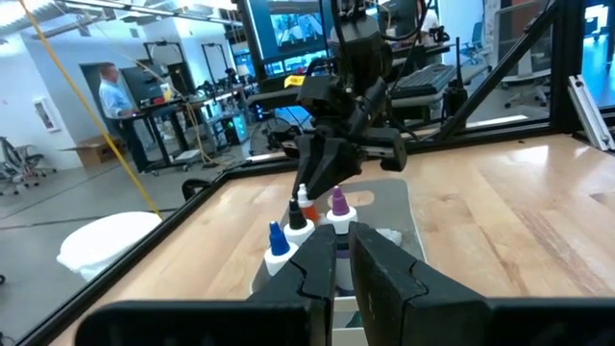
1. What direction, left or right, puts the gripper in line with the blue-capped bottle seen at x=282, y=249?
left
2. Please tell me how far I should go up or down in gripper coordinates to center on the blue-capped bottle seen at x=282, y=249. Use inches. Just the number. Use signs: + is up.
-3.0
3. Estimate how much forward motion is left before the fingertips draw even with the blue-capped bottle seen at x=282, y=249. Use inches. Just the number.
4.1
